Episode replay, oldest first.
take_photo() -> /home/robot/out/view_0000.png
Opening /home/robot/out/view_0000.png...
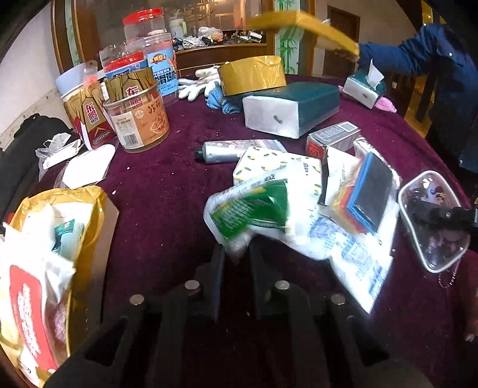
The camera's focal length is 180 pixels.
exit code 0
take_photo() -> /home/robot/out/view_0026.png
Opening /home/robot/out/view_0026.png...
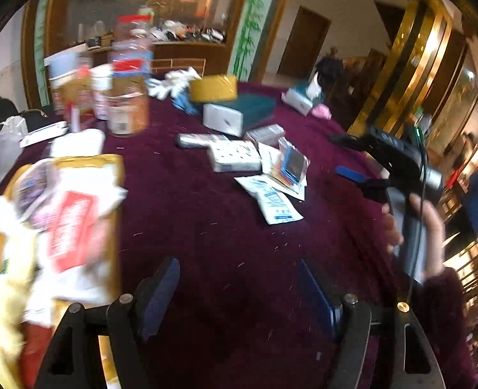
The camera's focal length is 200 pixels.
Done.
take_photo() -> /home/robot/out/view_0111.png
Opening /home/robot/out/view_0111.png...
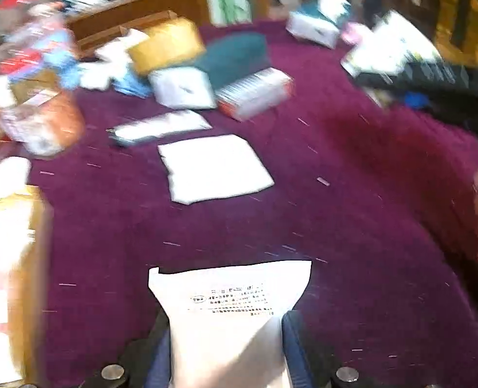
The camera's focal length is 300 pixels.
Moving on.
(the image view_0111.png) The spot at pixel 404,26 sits 19 centimetres from the camera.
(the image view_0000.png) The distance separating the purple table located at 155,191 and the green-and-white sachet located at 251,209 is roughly 11 centimetres.
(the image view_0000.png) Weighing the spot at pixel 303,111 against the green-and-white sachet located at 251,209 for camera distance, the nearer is the green-and-white sachet located at 251,209.
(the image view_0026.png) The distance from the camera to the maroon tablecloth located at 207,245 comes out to 21 centimetres.
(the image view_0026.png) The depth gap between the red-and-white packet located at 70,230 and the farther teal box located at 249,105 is 23 centimetres.
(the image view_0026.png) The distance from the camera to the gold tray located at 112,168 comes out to 20 centimetres.
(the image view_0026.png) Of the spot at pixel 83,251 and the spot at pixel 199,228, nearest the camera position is the spot at pixel 83,251.
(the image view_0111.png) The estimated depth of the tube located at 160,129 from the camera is 31 centimetres.
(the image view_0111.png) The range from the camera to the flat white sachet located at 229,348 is 11 centimetres.
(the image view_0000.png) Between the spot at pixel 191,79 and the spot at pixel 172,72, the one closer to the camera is the spot at pixel 172,72.
